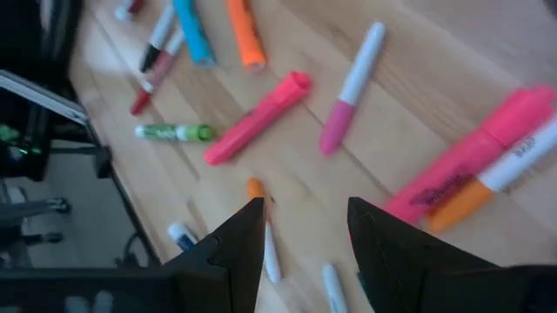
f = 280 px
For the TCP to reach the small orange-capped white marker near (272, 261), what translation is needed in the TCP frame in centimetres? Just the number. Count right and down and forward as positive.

(-1.6, +10.6, +9.3)

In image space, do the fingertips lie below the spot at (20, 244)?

No

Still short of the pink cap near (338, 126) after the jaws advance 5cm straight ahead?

Yes

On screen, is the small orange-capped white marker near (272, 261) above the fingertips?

No

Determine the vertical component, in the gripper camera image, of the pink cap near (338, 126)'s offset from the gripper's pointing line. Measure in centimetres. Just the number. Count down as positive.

-0.9

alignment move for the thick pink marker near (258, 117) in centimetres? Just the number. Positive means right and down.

(-2.7, -0.8)

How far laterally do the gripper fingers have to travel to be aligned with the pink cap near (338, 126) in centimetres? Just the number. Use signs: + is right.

+2.8

